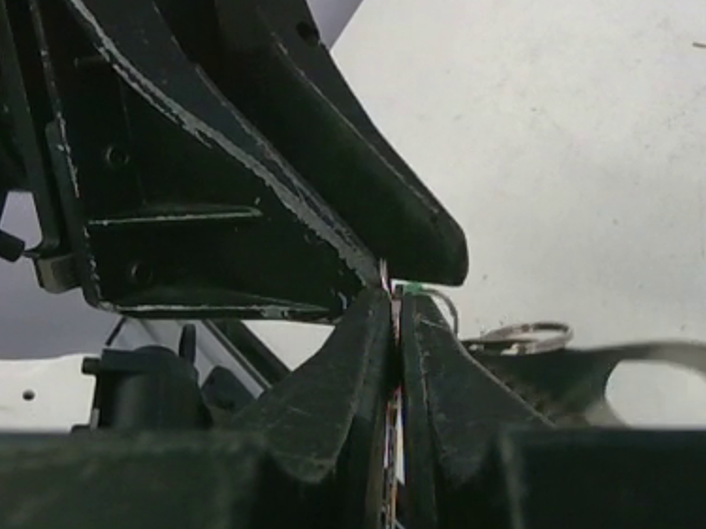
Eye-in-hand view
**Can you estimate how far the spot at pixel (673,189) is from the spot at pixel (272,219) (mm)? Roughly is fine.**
About 344 mm

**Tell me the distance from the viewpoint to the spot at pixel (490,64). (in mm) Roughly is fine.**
About 590 mm

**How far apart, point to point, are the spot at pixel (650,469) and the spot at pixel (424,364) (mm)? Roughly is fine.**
About 73 mm

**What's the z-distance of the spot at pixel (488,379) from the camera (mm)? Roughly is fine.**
About 99 mm

